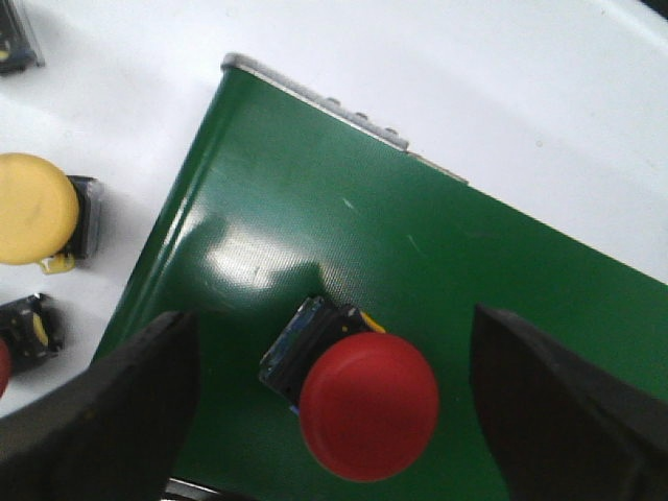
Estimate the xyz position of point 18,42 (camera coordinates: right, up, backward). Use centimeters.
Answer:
(-12.9, 7.6, -21.1)

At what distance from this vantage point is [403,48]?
29.1 centimetres

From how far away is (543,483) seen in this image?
0.09m

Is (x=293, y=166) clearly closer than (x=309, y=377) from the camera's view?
No

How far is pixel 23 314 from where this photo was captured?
0.677ft

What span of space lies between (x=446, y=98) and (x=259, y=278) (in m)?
0.17

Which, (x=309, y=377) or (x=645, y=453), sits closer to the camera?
(x=645, y=453)

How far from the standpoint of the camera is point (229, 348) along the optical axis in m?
0.20

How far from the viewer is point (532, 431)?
9.1 centimetres

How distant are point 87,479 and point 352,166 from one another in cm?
15.6

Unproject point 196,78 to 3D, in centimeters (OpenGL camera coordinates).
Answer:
(-7.0, 7.6, -26.2)

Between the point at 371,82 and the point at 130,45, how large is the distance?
12.5 cm

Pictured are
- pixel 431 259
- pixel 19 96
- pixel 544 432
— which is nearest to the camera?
pixel 544 432

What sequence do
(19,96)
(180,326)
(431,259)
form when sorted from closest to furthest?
(180,326) < (431,259) < (19,96)

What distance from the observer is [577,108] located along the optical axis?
1.053 ft

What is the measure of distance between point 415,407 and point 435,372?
0.09 metres

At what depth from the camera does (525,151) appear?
0.31m

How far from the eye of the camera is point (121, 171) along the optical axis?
0.826 ft

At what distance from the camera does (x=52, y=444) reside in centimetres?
6.3

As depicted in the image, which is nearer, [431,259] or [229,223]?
[229,223]

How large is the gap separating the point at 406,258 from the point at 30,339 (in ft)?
0.51

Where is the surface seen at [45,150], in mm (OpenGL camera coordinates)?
(-136, 36, -243)

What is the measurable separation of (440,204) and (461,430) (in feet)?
0.32
